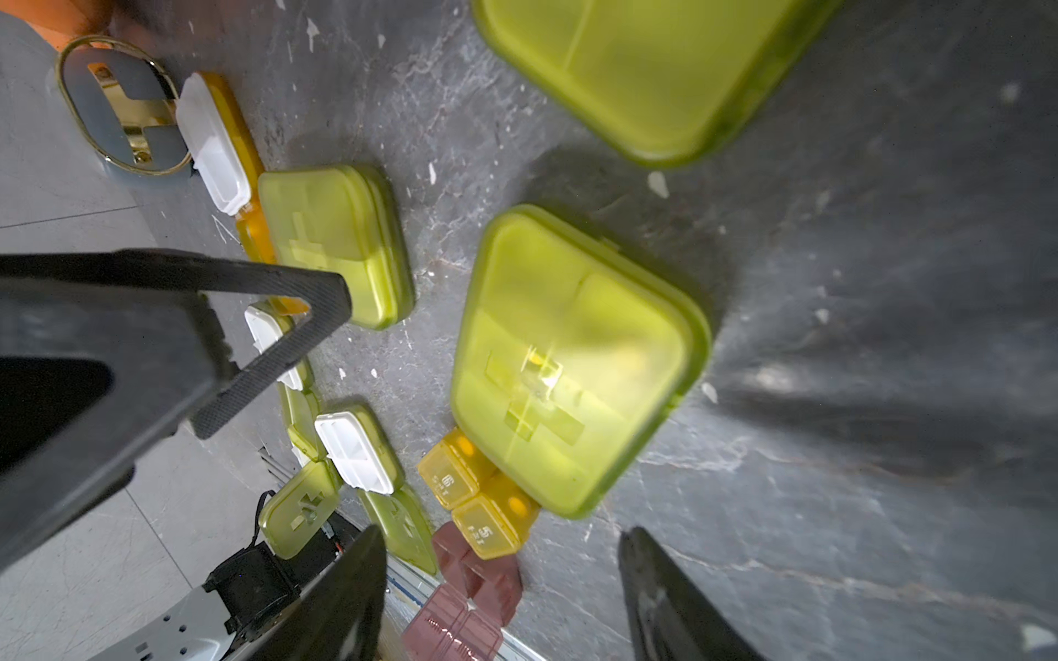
What gripper opening do I need for the lid near (x=582, y=352)? -> about 6.9 cm
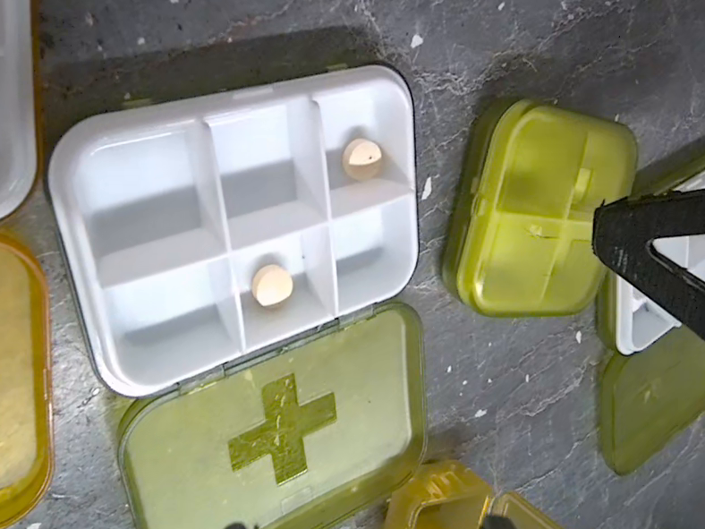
What gripper opening do I need for the white tray near (x=197, y=191)? -> about 8.9 cm
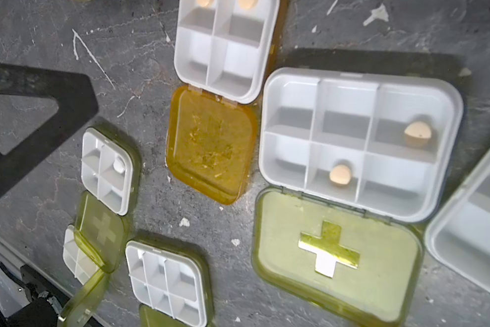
What gripper opening do I need for the six-cell tray near (x=335, y=119)? -> about 6.6 cm
